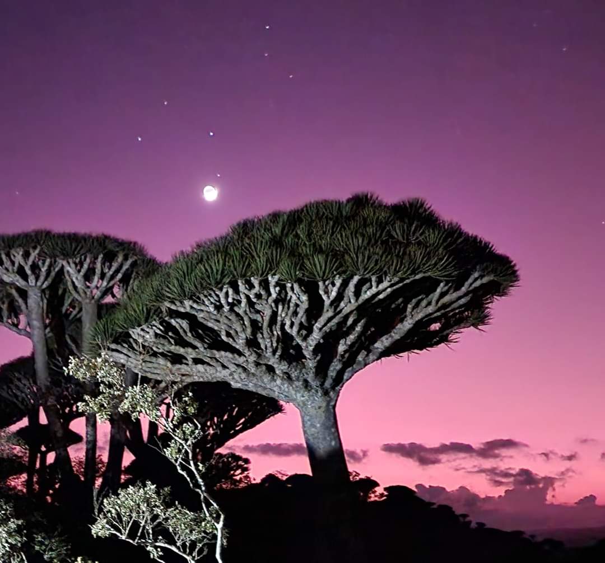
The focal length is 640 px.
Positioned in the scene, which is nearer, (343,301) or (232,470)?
(343,301)

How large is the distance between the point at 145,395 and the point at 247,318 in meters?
2.01

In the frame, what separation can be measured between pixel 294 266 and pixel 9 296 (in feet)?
26.3

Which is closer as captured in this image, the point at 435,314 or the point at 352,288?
the point at 352,288

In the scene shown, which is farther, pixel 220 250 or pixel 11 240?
pixel 11 240

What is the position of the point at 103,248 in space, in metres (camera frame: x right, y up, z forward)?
(-3.76, 0.63, 12.10)

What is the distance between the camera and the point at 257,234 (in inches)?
338

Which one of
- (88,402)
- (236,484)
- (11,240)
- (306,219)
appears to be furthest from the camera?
(236,484)

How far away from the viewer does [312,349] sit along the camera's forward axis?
30.1 feet

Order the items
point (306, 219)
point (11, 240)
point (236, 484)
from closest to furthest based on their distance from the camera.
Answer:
point (306, 219) → point (11, 240) → point (236, 484)

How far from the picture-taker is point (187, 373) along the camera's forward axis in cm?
949

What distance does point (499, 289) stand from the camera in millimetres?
10523

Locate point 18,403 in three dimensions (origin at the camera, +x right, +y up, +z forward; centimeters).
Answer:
(-679, -292, 1527)

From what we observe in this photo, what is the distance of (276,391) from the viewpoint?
9.71 metres

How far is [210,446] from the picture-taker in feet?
49.8

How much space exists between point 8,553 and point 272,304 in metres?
4.25

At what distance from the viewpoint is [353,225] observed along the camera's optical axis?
8.49 m

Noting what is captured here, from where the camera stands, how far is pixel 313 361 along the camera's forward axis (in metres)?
9.41

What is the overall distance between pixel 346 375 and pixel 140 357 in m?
3.23

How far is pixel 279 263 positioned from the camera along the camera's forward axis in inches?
316

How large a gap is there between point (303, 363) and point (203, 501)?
2.78 meters

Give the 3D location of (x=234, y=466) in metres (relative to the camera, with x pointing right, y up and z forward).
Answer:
(-1.74, -4.76, 16.45)

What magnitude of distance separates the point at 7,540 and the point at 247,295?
398 cm
